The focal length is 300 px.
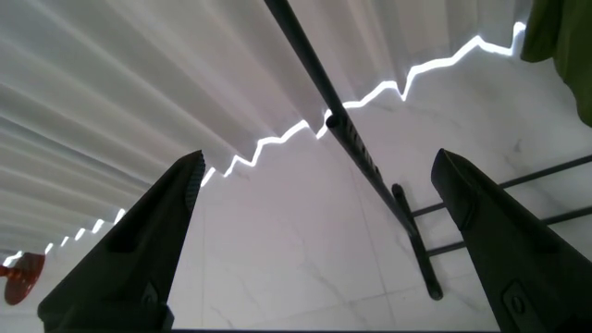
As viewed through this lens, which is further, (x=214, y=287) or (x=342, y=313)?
(x=214, y=287)

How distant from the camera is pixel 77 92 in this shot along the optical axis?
43.19 inches

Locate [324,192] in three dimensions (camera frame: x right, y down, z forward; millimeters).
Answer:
(131, 113, 1318)

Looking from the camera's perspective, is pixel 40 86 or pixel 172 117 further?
pixel 172 117

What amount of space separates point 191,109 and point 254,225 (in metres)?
0.597

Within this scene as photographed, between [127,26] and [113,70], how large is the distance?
0.184 m

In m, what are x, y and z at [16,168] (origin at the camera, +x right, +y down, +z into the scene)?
(-1.292, 0.009, 1.384)

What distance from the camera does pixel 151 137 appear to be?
1377 millimetres

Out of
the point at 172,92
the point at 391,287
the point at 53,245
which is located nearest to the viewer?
the point at 391,287

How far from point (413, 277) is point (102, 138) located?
1.374 metres

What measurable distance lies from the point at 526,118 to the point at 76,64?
1.571 meters

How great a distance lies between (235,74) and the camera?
119.9 centimetres

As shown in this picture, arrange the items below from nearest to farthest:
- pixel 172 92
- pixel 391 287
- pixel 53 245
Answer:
pixel 391 287, pixel 172 92, pixel 53 245

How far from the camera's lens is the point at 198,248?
1.515 m

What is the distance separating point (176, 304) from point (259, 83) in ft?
3.573

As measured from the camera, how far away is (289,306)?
3.805 feet

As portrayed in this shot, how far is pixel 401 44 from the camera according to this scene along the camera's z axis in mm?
1211

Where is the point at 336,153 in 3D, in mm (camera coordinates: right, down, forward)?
(191, -63, 1376)

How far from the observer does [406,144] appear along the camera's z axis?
4.052 feet

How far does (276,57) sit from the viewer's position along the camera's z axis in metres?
1.169

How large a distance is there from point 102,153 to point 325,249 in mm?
1101

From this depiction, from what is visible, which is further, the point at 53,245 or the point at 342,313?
the point at 53,245

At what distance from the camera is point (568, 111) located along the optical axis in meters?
1.004
